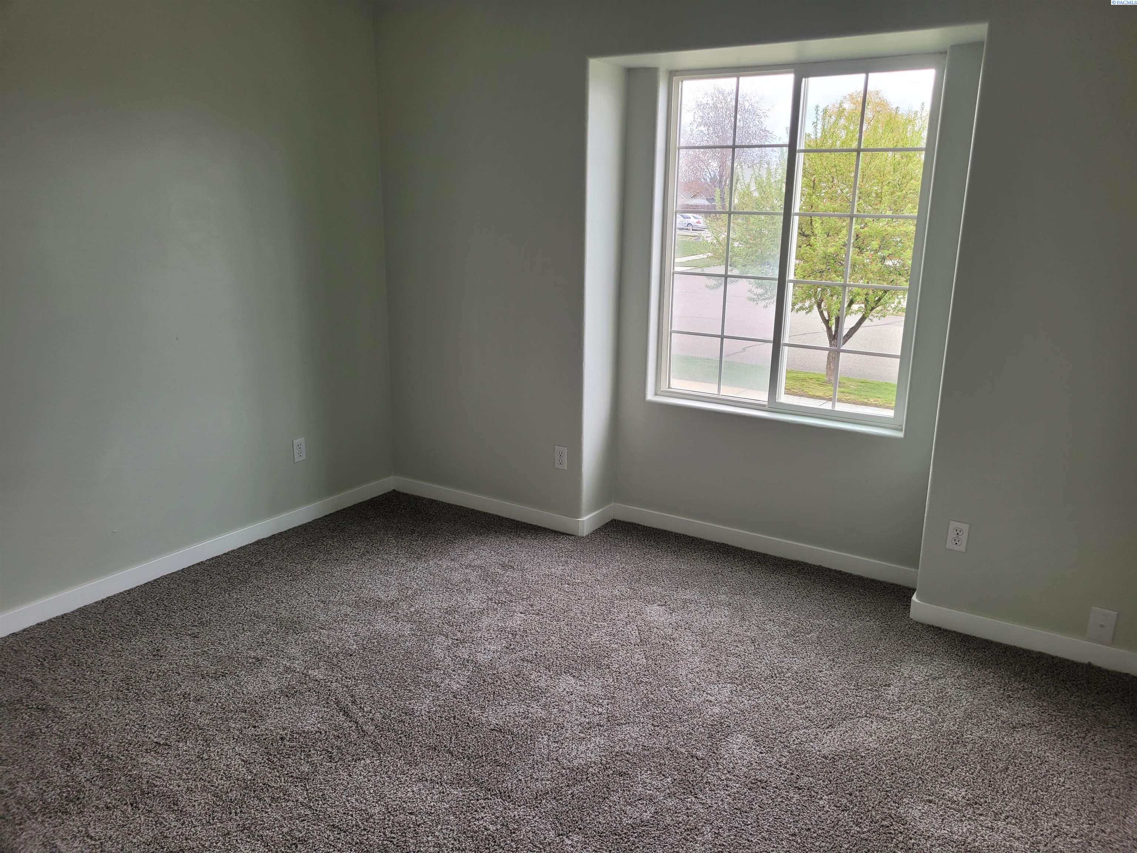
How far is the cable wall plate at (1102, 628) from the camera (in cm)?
305.3
